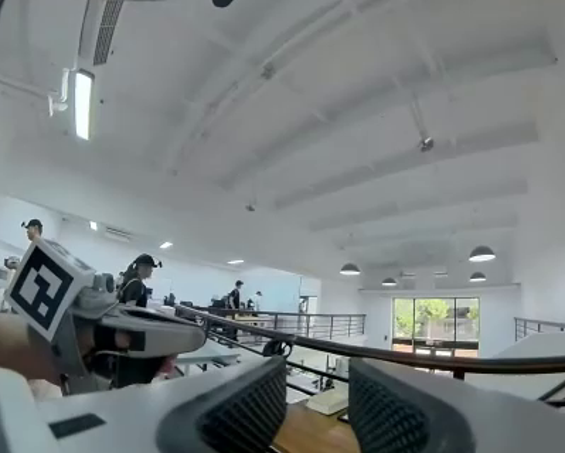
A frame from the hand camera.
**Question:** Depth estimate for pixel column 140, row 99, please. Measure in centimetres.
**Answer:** Depth: 246.9 cm.

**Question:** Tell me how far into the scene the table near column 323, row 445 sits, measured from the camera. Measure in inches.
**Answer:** The camera is 21.1 in from the table near column 323, row 445.

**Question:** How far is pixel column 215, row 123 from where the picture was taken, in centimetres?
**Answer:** 269.2 cm, roughly.

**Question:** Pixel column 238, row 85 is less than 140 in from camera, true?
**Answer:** yes

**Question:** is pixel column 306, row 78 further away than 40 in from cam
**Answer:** yes

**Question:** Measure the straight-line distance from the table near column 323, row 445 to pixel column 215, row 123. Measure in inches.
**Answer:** Around 125.5 in.

